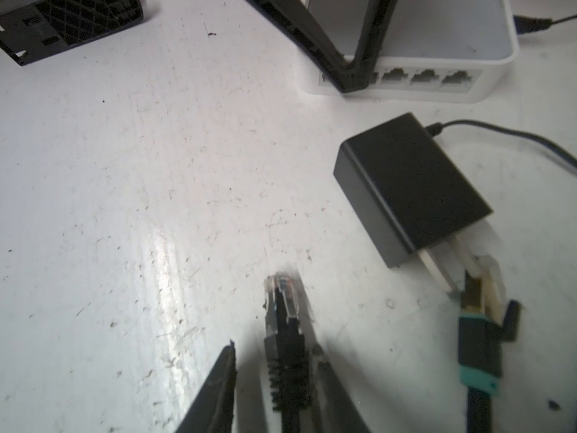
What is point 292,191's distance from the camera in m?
0.128

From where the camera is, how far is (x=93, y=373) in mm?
102

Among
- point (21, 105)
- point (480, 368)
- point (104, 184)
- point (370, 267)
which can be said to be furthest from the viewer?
point (21, 105)

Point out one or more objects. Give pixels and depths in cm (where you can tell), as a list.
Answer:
- switch [458,32]
- plug [284,304]: 10.3 cm
- black power adapter [411,188]: 9.7 cm

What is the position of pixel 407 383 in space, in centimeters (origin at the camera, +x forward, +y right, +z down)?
(9.7, 4.4, 5.8)

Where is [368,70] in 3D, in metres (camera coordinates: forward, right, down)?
(0.123, 0.038, -0.066)

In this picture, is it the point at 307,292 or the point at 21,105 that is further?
the point at 21,105

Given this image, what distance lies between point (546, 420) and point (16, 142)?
291mm

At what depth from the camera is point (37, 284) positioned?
11.7 cm

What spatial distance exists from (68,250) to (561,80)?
0.271m

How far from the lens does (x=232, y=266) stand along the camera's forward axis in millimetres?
115

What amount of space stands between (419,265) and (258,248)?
0.070 m

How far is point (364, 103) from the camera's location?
0.475 ft

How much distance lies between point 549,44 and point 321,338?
198 millimetres

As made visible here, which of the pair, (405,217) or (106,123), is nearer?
(405,217)

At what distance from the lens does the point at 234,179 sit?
132 millimetres

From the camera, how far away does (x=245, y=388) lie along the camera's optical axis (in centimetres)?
9.8

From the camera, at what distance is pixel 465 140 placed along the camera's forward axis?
13.2 cm
